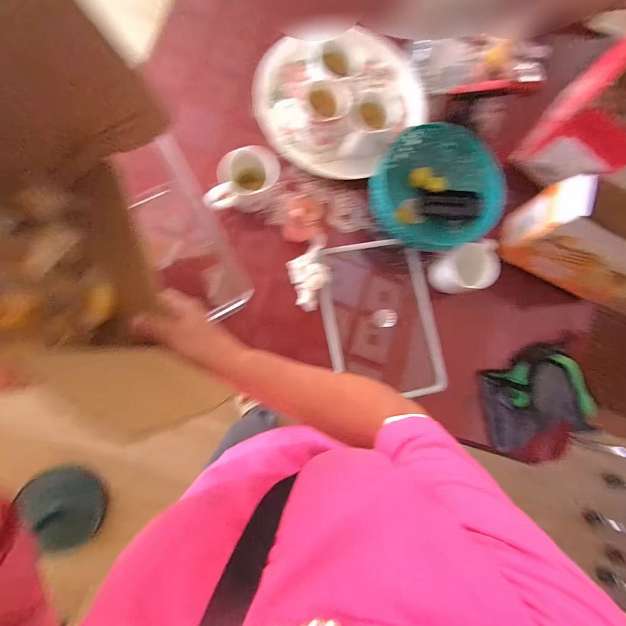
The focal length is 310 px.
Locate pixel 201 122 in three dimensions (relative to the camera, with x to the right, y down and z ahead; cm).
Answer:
(-87.3, -149.0, 245.0)

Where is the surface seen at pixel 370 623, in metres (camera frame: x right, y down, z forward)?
(0.031, 0.168, 0.169)

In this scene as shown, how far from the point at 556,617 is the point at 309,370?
25.2 centimetres

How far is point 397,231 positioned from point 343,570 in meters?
0.506

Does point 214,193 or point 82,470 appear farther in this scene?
point 82,470

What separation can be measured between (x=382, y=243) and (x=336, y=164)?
6.68 inches

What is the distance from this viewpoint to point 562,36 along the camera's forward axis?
0.875m

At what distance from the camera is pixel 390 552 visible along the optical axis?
0.196 metres

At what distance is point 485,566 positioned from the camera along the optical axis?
0.180 metres

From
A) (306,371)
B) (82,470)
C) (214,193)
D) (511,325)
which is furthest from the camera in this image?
(82,470)

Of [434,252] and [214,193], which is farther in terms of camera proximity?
[434,252]

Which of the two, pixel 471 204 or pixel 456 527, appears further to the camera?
pixel 471 204

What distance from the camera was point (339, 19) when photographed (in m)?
1.915

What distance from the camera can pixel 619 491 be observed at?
52.62 inches

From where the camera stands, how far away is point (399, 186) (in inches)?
24.12

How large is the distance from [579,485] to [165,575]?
180.4cm

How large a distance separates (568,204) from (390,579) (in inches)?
22.65

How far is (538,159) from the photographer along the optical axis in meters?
0.615

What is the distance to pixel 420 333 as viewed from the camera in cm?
58.8

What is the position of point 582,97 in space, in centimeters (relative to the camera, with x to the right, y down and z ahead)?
(56.2, -44.8, 65.3)

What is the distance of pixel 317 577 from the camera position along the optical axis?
0.188 metres

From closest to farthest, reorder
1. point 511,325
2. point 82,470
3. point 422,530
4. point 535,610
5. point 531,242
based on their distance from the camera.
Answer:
point 535,610 → point 422,530 → point 531,242 → point 511,325 → point 82,470

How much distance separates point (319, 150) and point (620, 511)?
74.50 inches
